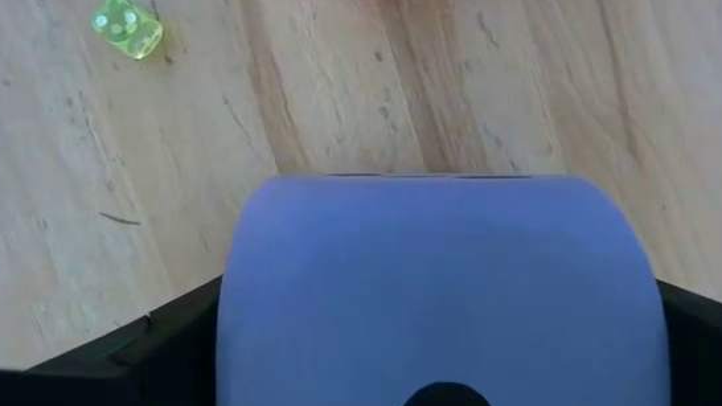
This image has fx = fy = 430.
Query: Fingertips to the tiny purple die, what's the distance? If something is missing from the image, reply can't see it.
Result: can't see it
